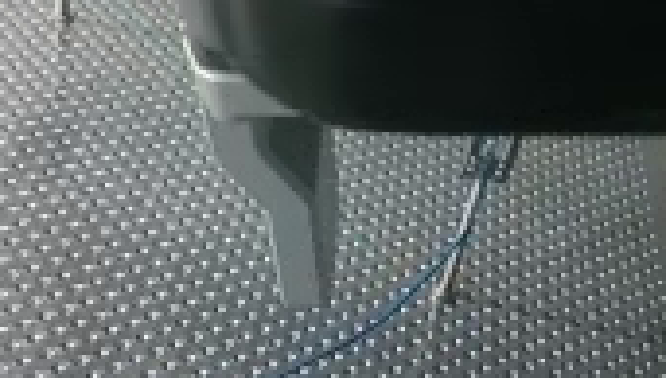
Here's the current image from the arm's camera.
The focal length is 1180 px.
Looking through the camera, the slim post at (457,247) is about 81.8 cm away.
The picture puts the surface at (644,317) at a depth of 86.0 cm.
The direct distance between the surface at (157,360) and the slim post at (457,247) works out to 22.1 cm.
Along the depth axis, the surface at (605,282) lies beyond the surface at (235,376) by 15.0 cm.
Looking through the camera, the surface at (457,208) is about 92.3 cm away.
